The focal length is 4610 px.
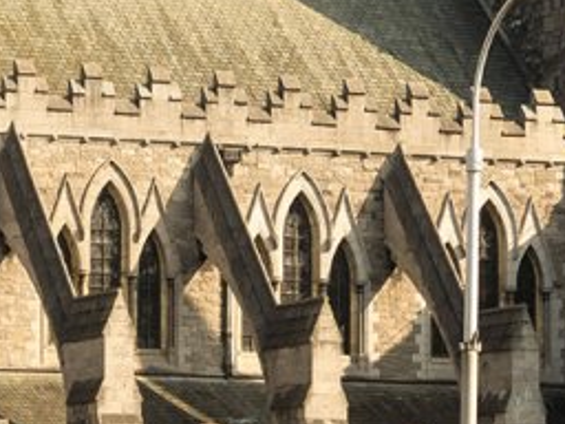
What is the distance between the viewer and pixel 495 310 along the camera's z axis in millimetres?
69836

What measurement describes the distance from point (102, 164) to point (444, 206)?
20.1ft

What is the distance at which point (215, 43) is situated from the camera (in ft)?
247

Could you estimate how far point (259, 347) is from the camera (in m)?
69.3

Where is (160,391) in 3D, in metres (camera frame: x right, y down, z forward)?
(-1.87, 2.75, 70.63)

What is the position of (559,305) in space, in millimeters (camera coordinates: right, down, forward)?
(4421, 1503, 74384)

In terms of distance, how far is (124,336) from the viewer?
65.5m

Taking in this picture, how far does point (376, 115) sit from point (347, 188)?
4.34ft

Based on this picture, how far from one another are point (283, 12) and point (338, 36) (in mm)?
1048

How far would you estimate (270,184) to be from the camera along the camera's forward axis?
73.0 meters

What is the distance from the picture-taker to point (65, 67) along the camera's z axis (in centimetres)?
7290

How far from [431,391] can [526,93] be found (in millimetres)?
6142

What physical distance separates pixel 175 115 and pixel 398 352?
17.6 ft

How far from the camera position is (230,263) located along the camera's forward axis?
234 feet

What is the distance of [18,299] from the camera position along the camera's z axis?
70897mm

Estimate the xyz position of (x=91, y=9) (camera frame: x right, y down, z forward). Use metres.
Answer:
(-3.09, -3.28, 74.87)

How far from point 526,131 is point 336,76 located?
322cm

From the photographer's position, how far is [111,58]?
73582 mm
